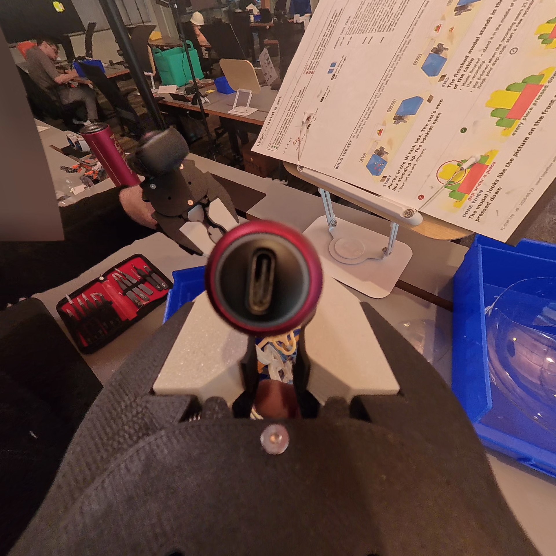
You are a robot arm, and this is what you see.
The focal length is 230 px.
1. is the magenta tube @ (x=108, y=153) closer than 50 inches to the camera
(Y/N)
Y
2. quick q: the surface at (x=518, y=466) farther from cam than the red tool case @ (x=114, y=298)? (Y/N)
N
3. Tell me whether the surface at (x=240, y=230) is closer to the camera than the maze @ (x=276, y=358). (Y/N)
Y
4. Which of the surface at (x=338, y=368) or the tilted printed sheet @ (x=421, y=105) is the shorter distance from the camera?
surface at (x=338, y=368)
5. In this picture, how far from the camera is the surface at (x=311, y=157)? [inches] Just the number.
15.0
